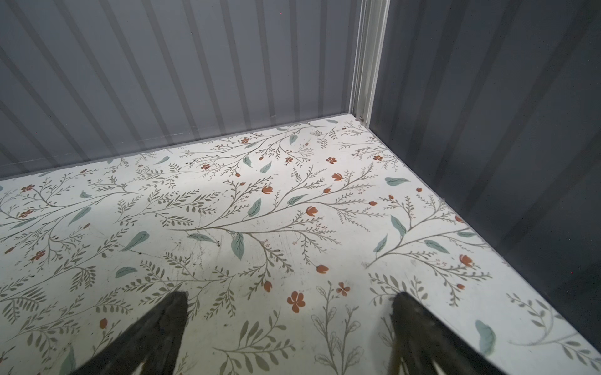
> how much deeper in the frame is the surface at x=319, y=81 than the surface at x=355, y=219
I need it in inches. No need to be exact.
7
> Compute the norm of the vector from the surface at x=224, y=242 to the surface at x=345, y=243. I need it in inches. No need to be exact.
6
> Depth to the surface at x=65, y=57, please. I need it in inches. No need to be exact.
13
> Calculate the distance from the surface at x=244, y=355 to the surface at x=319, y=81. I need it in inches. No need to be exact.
17
